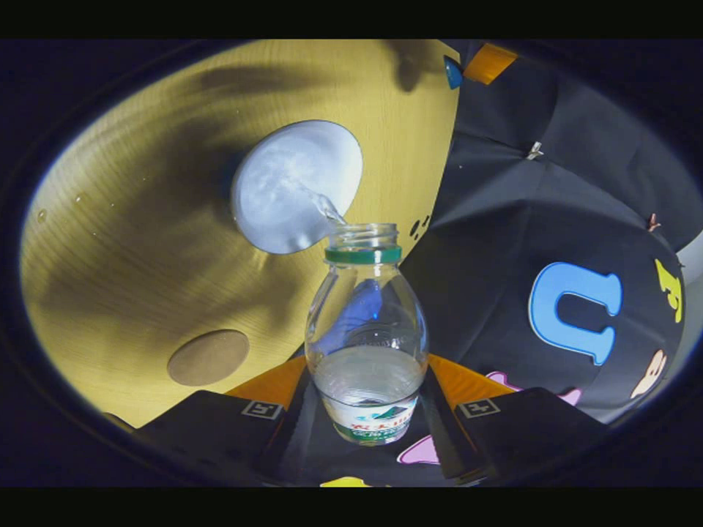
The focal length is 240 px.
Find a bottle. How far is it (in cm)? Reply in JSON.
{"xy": [367, 334], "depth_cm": 10.1}
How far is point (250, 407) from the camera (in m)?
0.074
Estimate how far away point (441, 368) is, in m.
0.119
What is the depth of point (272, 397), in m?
0.090
